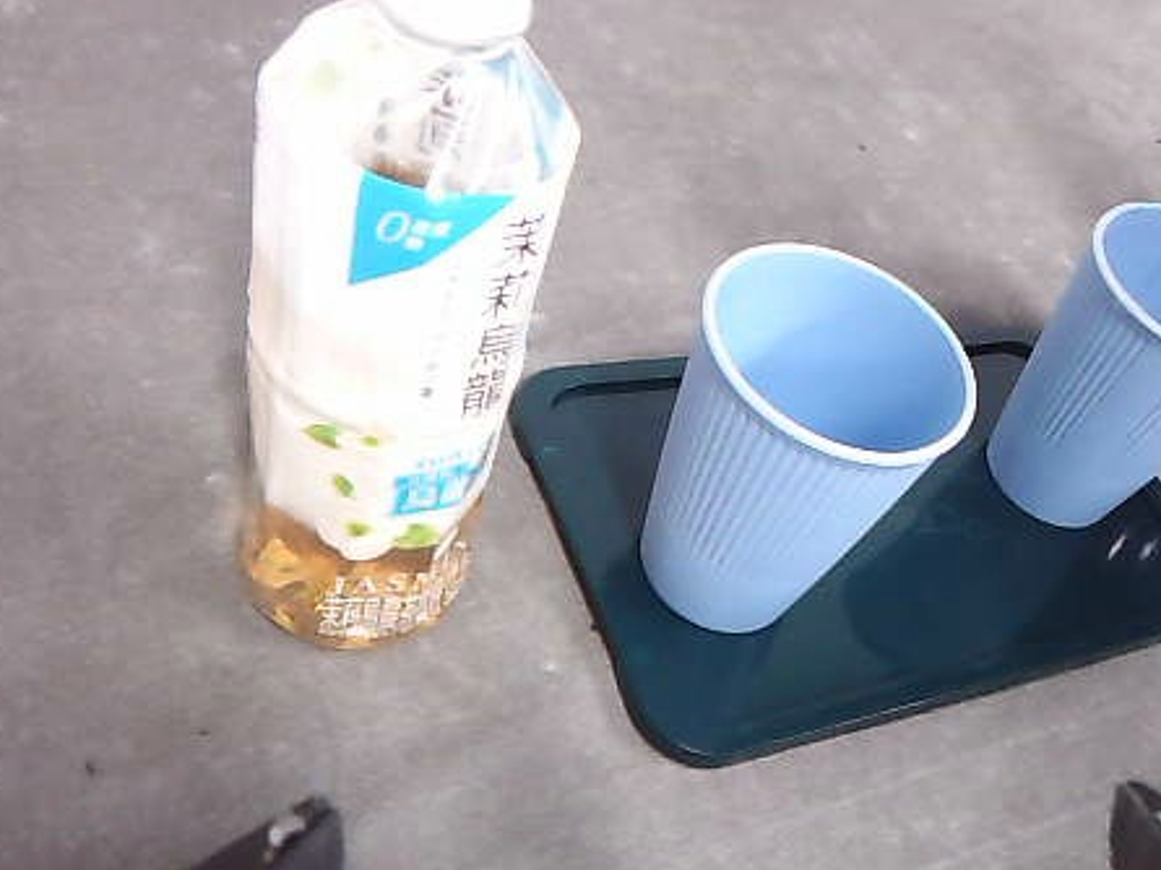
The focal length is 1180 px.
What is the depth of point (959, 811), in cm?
38.8
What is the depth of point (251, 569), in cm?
34.0
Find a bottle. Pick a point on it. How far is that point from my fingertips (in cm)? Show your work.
Where the fingertips would meet: pixel (739, 825), depth ≈ 12.3 cm
Bottle: pixel (412, 136), depth ≈ 22.5 cm
Forward = object depth - fingertip depth = 22.5 - 12.3 = 10.2 cm
Right of the fingertips ≈ -6.1 cm
Down from the fingertips ≈ -10.7 cm
Distance = √(forward² + right² + down²) = √(10.2² + (-6.1)² + (-10.7)²) = 16.0 cm
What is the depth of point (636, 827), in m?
0.348
